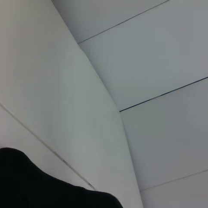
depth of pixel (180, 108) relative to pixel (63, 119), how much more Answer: 550 mm
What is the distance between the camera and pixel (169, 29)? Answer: 1054 mm
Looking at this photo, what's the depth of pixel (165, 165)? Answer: 976 mm
